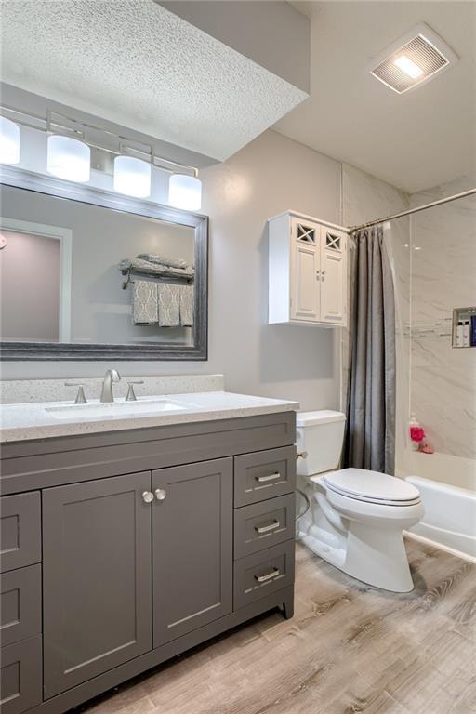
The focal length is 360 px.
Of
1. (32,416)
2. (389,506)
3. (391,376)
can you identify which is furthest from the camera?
(391,376)

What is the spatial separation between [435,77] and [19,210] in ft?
6.54

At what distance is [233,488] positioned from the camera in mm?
1307

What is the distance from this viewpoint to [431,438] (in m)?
2.88

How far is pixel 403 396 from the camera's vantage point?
2881 mm

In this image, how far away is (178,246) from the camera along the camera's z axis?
70.6 inches

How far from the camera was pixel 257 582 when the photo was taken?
1.38 meters

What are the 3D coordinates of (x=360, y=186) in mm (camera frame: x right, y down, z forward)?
(899, -1255, 2646)

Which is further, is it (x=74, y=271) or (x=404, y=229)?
(x=404, y=229)

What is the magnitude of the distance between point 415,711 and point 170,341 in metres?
1.58

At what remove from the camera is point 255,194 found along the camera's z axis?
208cm

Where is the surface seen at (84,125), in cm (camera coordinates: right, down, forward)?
(-63, -95, 148)

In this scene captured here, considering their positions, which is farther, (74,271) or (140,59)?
(74,271)

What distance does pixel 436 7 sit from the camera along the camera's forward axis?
140 cm

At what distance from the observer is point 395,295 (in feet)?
7.43

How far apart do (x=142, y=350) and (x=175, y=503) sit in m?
0.74

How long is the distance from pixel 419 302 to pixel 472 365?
2.13 ft

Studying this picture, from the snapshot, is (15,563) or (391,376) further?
(391,376)

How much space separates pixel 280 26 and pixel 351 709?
234 cm

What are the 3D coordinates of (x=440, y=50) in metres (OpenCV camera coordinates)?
(0.89, -1.35, 1.59)

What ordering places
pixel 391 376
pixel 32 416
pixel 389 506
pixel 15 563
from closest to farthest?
pixel 15 563 → pixel 32 416 → pixel 389 506 → pixel 391 376

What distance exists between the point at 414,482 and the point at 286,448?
1.24 m

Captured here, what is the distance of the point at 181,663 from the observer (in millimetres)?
1254
